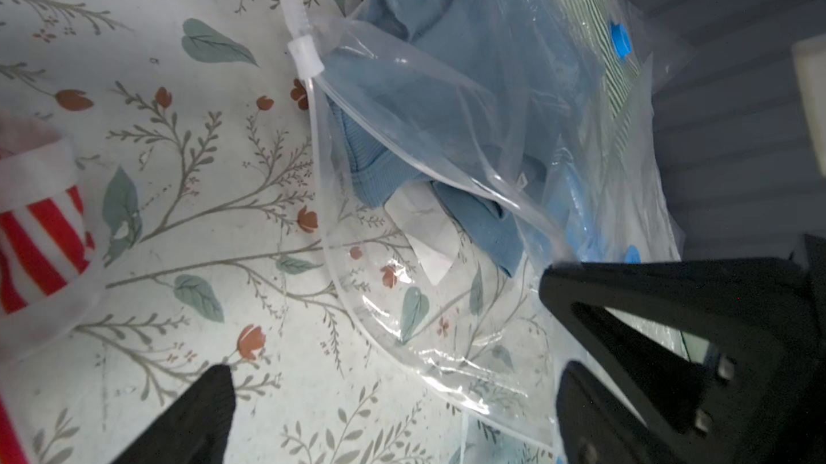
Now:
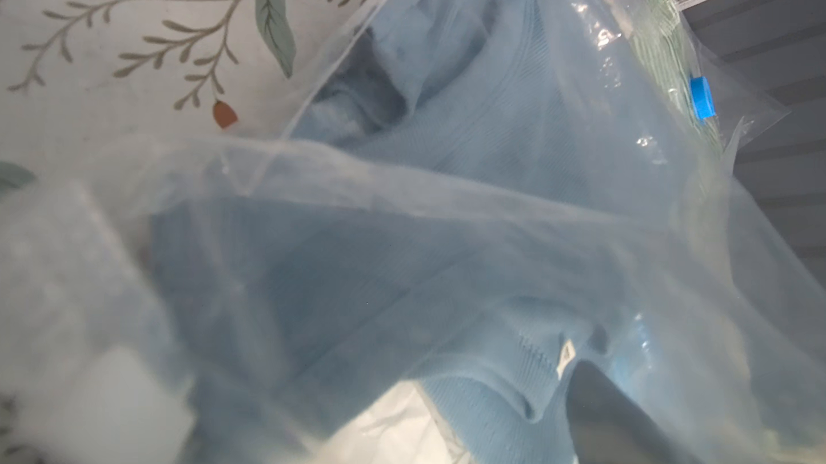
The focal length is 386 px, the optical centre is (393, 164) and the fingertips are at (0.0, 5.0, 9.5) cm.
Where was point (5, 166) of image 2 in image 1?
[240, 45]
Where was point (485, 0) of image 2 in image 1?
out of view
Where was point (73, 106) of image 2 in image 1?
[258, 21]
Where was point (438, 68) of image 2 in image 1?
[425, 16]
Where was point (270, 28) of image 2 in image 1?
out of view
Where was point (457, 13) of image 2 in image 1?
out of view
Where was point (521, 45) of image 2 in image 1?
[475, 1]
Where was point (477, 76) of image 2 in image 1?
[449, 20]
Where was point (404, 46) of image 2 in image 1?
[404, 0]
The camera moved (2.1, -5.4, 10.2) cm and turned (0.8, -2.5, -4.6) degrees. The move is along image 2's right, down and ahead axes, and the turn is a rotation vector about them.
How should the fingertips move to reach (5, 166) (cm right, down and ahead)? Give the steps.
Same point in image 1: (240, 45)
Lens distortion: small
Without the rotation = (240, 45) rotated by (-0.8, 2.5, 4.6) degrees = (269, 42)
Shift in x = 269 - 5 = 264 px
Pixels from centre = 269 - 393 = -124 px
Depth = (focal length · move right - pixels from centre · move ahead) / shift = (386 · 2.1 - (-124) · 10.2) / 264 = (810.6 - (-1264.8)) / 264 = 2075.4 / 264 = 7.9 cm
Right of the camera = (x - centre x) · depth / focal length = (5 - 393) · 7.9 / 386 = -7.9 cm
Down from the camera = (y - centre y) · depth / focal length = (166 - 164) · 7.9 / 386 = 0.0 cm
Offset = (right, down, depth) - fingertips = (-7.9, 0.0, 7.9) - (0.0, 5.0, 9.5) = (-7.9, -5.0, -1.6) cm
Between the fingers? no
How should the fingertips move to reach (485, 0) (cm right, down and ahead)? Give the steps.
Same point in image 1: out of view, so can't triangulate
Estimated depth ≈ 17.8 cm
Right of the camera ≈ 4.2 cm
Down from the camera ≈ -7.1 cm
Offset = (right, down, depth) - fingertips = (4.2, -7.1, 17.8) - (0.0, 5.0, 9.5) = (4.2, -12.1, 8.3) cm
Between the fingers? no
